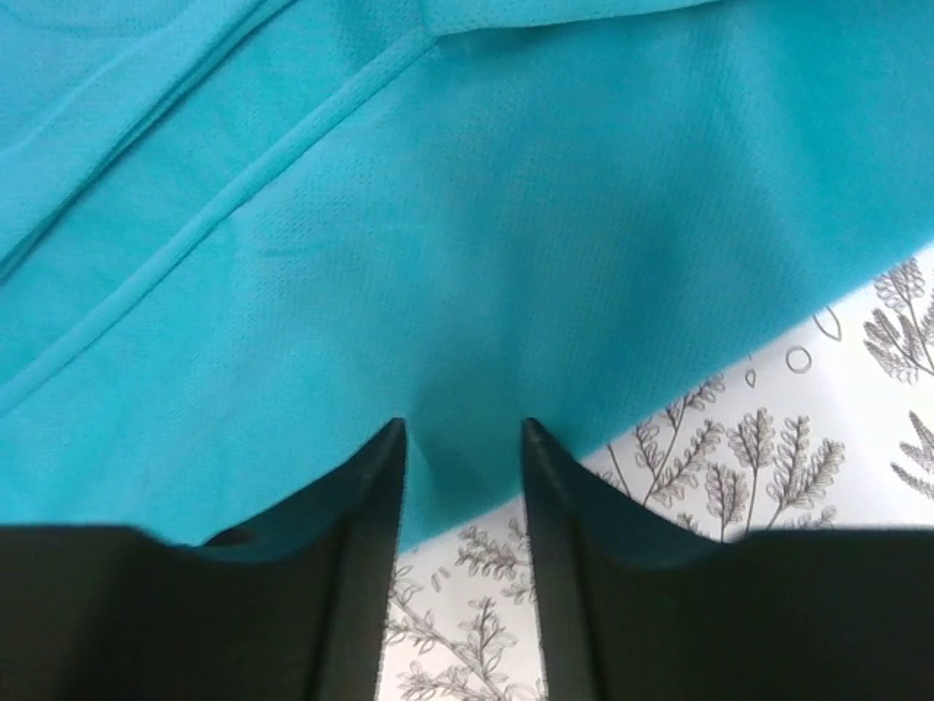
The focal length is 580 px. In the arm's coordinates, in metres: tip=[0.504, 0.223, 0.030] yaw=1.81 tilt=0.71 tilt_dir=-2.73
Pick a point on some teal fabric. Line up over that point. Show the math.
Teal fabric: pixel (299, 222)
Going straight down, the gripper lands at: (465, 424)
Offset right in the picture ≈ -0.043 m
Offset up in the picture ≈ 0.054 m
Picture right, in the arm's axes = (cos(yaw), sin(yaw)) = (cos(1.81), sin(1.81)) = (-0.237, 0.972)
Picture up, in the arm's axes = (-sin(yaw), cos(yaw)) = (-0.972, -0.237)
Move = offset right × picture right + offset up × picture up = -0.043 × (-0.237, 0.972) + 0.054 × (-0.972, -0.237) = (-0.042, -0.055) m
Goal = tip + move = (0.504, 0.223) + (-0.042, -0.055) = (0.462, 0.168) m
Length of the move = √((-0.042)² + (-0.055)²) = 0.069 m
Lined up before moving (within 0.02 m)? 0.069 ≥ 0.02, so no
